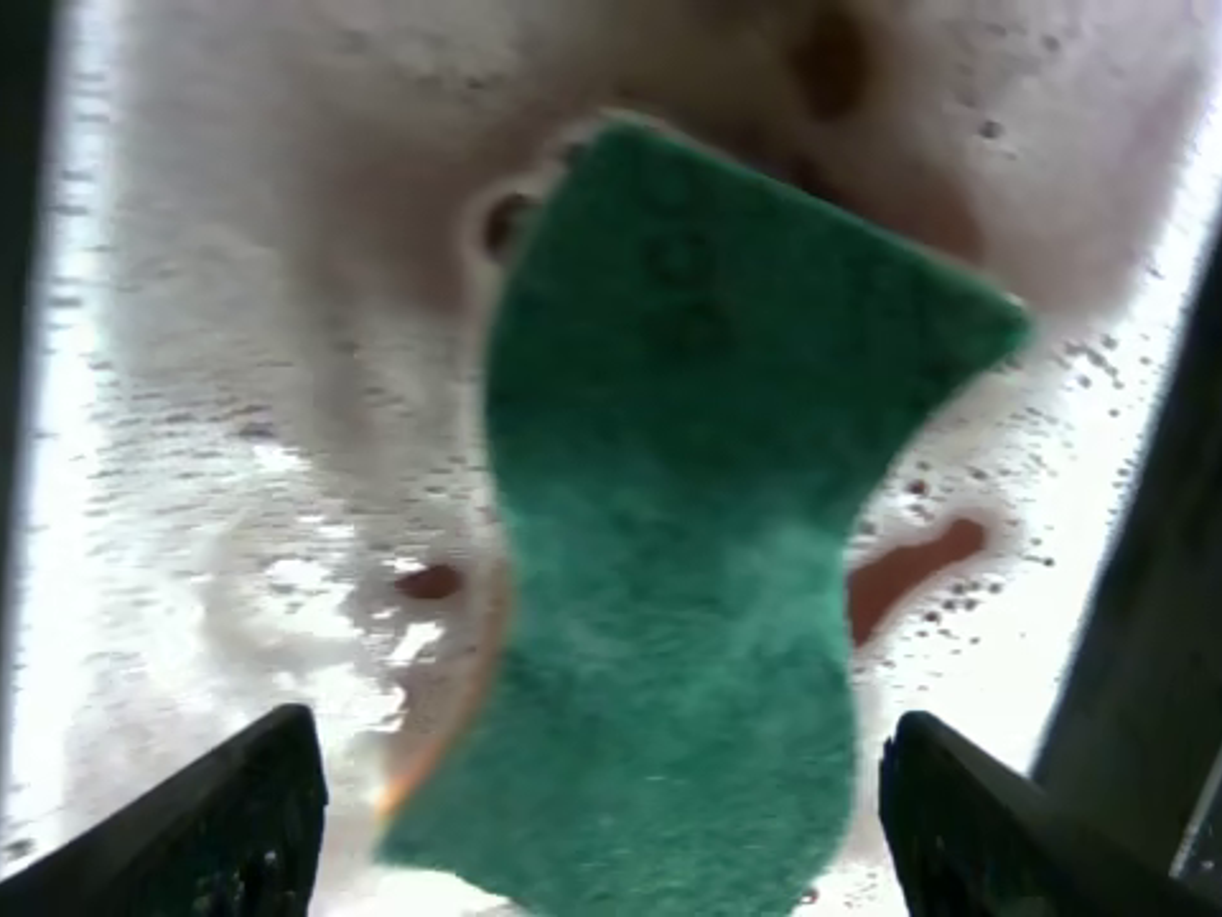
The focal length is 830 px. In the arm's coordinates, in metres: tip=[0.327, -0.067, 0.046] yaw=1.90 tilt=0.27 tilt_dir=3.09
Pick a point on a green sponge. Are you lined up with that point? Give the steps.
Green sponge: at (675, 513)
Spot straight below the gripper: (578, 652)
Error right in the picture ≈ 0.013 m
Error up in the picture ≈ 0.022 m
Picture right, in the arm's axes = (cos(yaw), sin(yaw)) = (cos(1.90), sin(1.90)) = (-0.323, 0.946)
Picture up, in the arm's axes = (-sin(yaw), cos(yaw)) = (-0.946, -0.323)
Move = error right × picture right + error up × picture up = 0.013 × (-0.323, 0.946) + 0.022 × (-0.946, -0.323) = (-0.025, 0.005) m
Target = tip + move = (0.327, -0.067) + (-0.025, 0.005) = (0.302, -0.062) m
Distance to move = √((-0.025)² + 0.005²) = 0.025 m
Lined up (within 0.02 m)? 0.025 ≥ 0.02, so no
